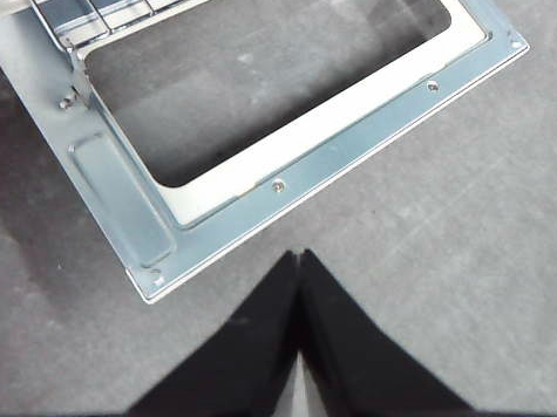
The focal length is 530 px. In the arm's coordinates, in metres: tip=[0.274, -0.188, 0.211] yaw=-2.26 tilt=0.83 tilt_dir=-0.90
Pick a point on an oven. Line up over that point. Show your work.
Oven: pixel (205, 66)
Spot straight below the gripper: (226, 340)
Offset right in the image ~ -0.024 m
Offset up in the image ~ 0.166 m
Image right, in the arm's axes = (cos(yaw), sin(yaw)) = (cos(-2.26), sin(-2.26)) = (-0.636, -0.772)
Image up, in the arm's axes = (-sin(yaw), cos(yaw)) = (0.772, -0.636)
Move = offset right * image right + offset up * image up = -0.024 * (-0.636, -0.772) + 0.166 * (0.772, -0.636) = (0.143, -0.087) m
Target = tip + move = (0.274, -0.188) + (0.143, -0.087) = (0.417, -0.275) m
Distance to move = sqrt(0.143**2 + (-0.087)**2) = 0.167 m
Lined up before moving (within 0.02 m)? 0.167 >= 0.02, so no
